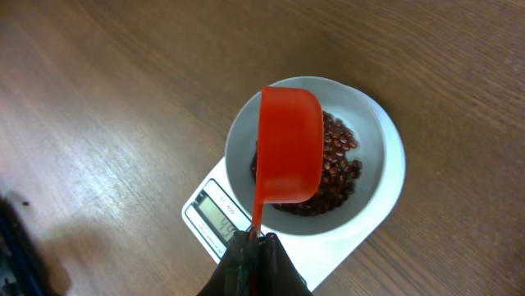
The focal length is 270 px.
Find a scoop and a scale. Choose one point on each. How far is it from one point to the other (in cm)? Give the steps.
Scoop: pixel (290, 113), depth ~ 10.3 cm
Scale: pixel (214, 215), depth ~ 28.4 cm
Difference in the image plane ~ 10.4 cm
Depth difference = 28.4 - 10.3 = 18.1 cm
Straight-line distance = sqrt(difference in the image plane**2 + depth difference**2) = sqrt(10.4**2 + 18.1**2) = 20.9 cm
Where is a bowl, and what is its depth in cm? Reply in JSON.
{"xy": [343, 221], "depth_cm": 18.5}
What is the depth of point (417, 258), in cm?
23.4
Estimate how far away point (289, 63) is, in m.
0.309
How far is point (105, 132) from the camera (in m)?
0.384
